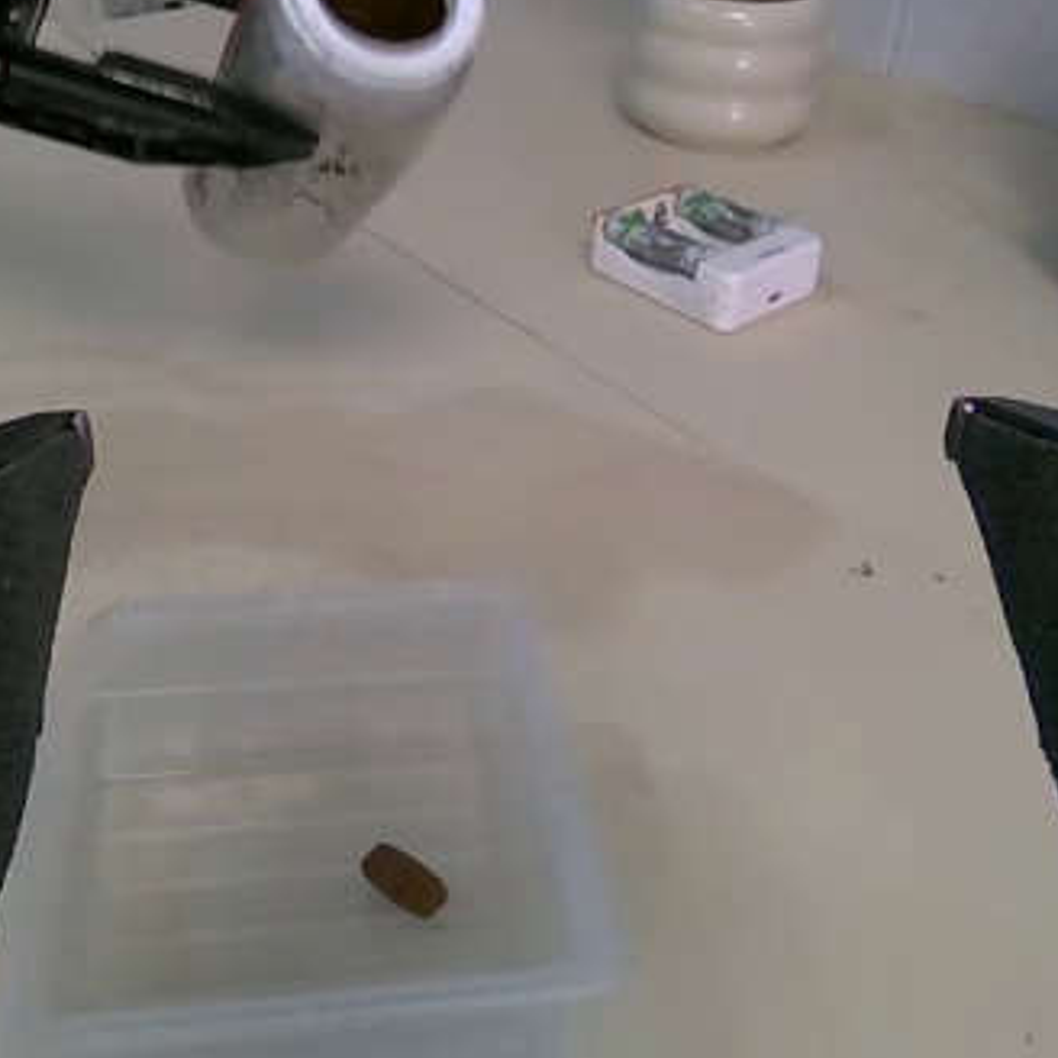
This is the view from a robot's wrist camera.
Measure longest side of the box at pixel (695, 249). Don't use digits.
eighty-six millimetres
